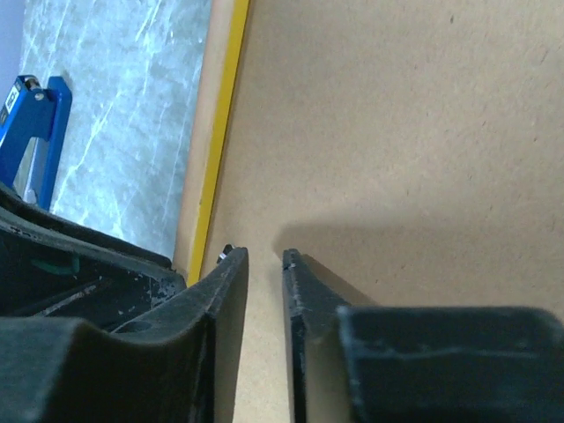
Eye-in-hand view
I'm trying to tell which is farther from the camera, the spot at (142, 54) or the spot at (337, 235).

the spot at (142, 54)

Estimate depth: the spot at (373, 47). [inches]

4.9 in

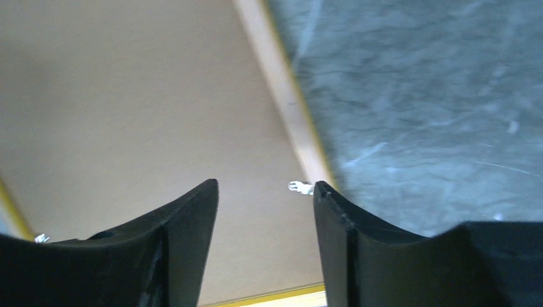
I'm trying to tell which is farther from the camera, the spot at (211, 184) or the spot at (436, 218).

the spot at (436, 218)

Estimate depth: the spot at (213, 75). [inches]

8.8 in

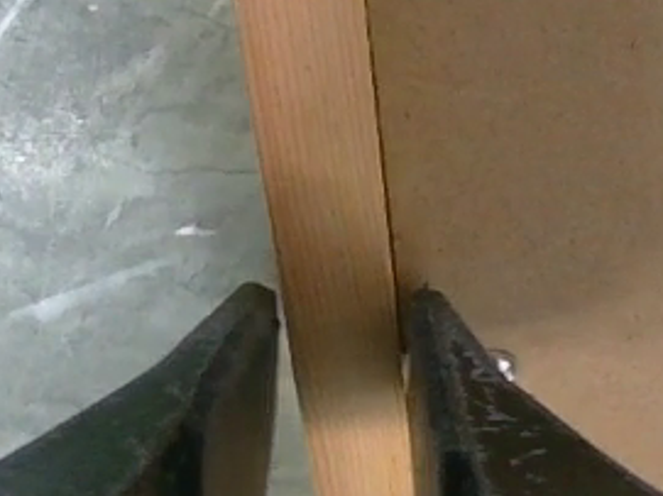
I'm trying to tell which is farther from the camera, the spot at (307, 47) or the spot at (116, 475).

the spot at (307, 47)

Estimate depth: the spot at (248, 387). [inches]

4.7 in

